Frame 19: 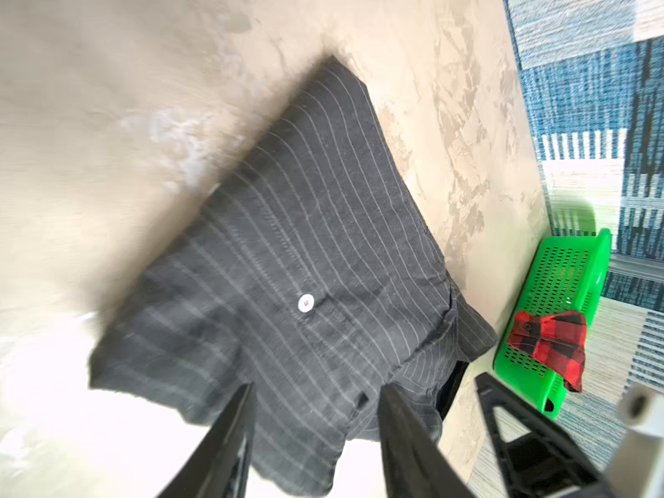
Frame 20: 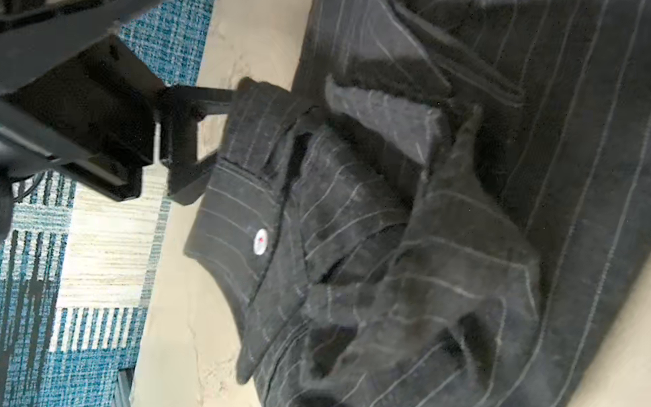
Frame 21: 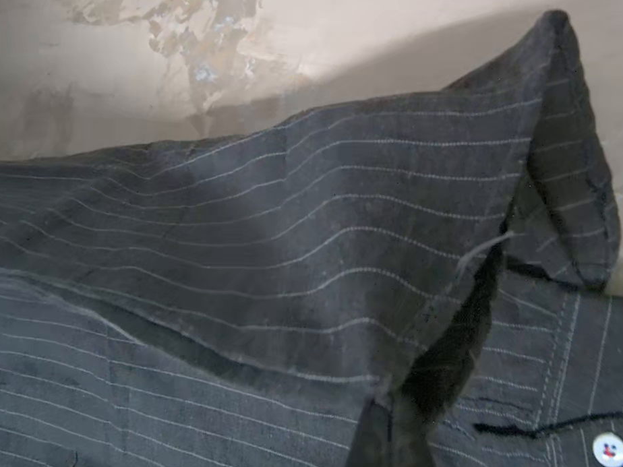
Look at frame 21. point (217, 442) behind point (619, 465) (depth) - 4.7 in.
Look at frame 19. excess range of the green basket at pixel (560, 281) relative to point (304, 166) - 16.1 in.
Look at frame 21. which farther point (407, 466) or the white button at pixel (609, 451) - The white button at pixel (609, 451).
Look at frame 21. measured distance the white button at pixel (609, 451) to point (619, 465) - 0.2 in.
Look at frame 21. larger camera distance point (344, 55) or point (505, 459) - Point (344, 55).
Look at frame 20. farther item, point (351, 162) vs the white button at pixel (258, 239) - The white button at pixel (258, 239).
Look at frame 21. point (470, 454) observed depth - 7.8 in.
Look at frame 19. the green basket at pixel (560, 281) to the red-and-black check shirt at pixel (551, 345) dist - 5.1 in.
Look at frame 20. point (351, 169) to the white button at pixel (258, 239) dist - 2.4 in.
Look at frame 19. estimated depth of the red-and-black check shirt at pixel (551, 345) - 20.4 in.
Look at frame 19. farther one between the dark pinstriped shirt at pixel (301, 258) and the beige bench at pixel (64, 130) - The dark pinstriped shirt.
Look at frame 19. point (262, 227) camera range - 6.1 in.
